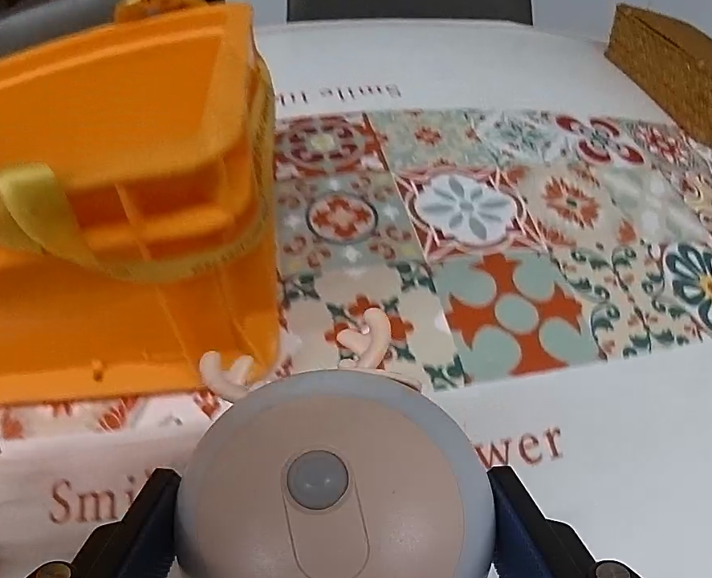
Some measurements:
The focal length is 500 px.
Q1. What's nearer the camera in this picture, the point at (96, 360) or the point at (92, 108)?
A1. the point at (96, 360)

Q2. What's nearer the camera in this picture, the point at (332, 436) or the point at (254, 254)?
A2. the point at (332, 436)

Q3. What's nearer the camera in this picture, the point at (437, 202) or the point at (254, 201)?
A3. the point at (254, 201)

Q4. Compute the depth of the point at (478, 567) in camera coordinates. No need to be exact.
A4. approximately 9 cm

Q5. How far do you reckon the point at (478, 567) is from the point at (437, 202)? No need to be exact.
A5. approximately 30 cm

